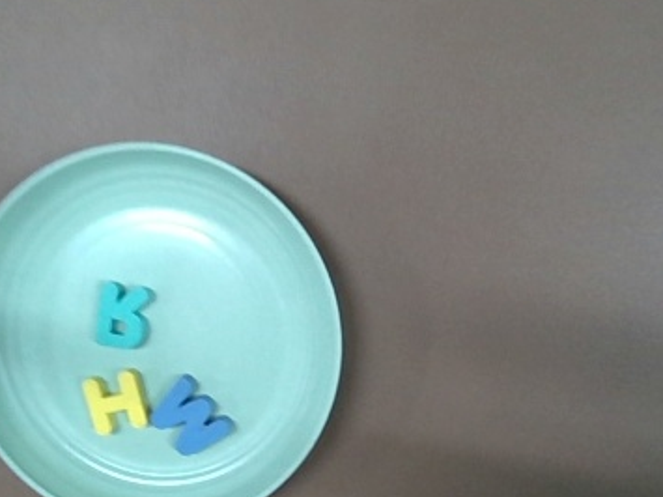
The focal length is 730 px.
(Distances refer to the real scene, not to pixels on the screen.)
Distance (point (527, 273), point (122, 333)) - 8.4 inches
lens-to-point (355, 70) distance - 14.8 inches
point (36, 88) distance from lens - 15.1 inches
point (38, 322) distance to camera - 15.0 inches
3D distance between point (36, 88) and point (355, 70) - 6.6 inches
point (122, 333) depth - 14.9 inches
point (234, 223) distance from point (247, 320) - 2.0 inches
